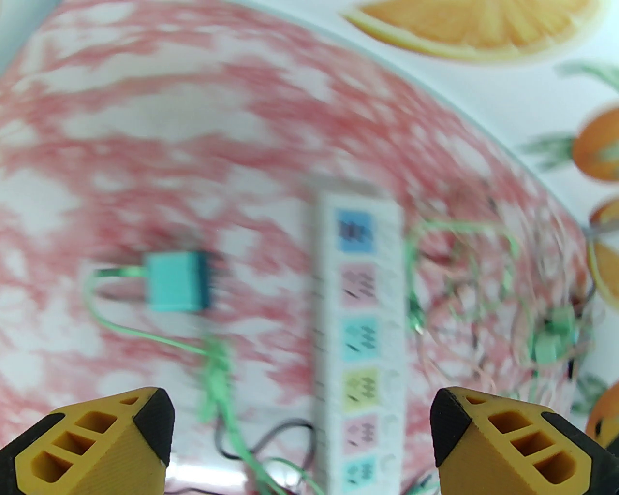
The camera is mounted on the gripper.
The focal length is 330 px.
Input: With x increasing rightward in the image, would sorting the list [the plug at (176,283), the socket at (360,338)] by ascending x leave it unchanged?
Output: yes
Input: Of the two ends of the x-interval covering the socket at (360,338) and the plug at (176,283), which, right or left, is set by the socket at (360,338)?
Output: right
